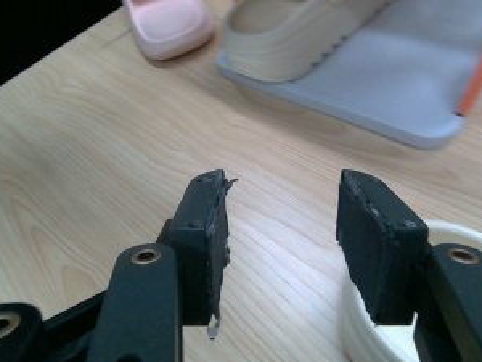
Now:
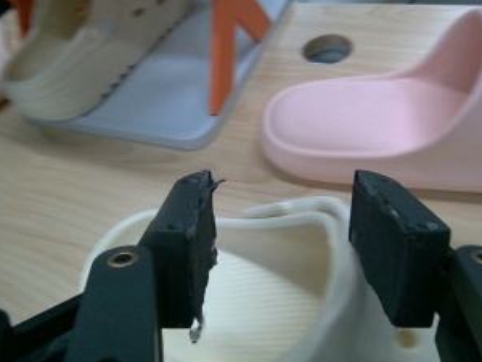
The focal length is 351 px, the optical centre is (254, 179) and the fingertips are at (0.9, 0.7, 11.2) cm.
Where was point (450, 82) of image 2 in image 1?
out of view
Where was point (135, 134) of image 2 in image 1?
[355, 115]
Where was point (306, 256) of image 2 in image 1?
out of view
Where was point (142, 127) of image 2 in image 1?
[363, 110]
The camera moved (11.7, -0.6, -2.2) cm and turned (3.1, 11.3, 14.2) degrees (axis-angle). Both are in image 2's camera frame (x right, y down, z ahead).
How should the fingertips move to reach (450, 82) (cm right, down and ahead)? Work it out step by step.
Match in image 1: out of view, so can't triangulate
Depth by eye ≈ 24.4 cm
Right of the camera ≈ 13.8 cm
Down from the camera ≈ -6.8 cm
Offset = (right, down, depth) - fingertips = (13.8, -6.8, 24.4) - (0.9, 0.7, 11.2) = (12.9, -7.5, 13.2) cm
Would the fingertips close on that exact spot? no
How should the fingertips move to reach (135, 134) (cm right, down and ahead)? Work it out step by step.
Match in image 1: (355, 115)
Lens distortion: small
Corrected for the turn = (355, 115) rotated by (-3.1, -11.3, -14.2) degrees = (268, 123)
Disparity in x = 268 - 135 = 133 px
Pixels from centre = 268 - 254 = 14 px
Depth = (focal length × move right - pixels from centre × move ahead) / disparity = (351 × 11.7 - 14 × (-2.2)) / 133 = (4106.7 - (-30.8)) / 133 = 4137.5 / 133 = 31.1 cm
Right of the camera = (x - centre x) × depth / focal length = (135 - 254) × 31.1 / 351 = -10.5 cm
Down from the camera = (y - centre y) × depth / focal length = (134 - 179) × 31.1 / 351 = -4.0 cm
Offset = (right, down, depth) - fingertips = (-10.5, -4.0, 31.1) - (0.9, 0.7, 11.2) = (-11.4, -4.7, 19.9) cm
Would the fingertips close on that exact spot? no
